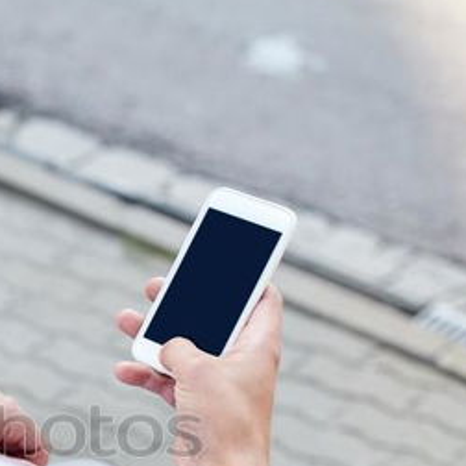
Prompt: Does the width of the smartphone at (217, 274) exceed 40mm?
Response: Yes

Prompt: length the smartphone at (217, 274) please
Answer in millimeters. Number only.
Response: 134

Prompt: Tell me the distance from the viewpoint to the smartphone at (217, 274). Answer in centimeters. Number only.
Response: 141.0

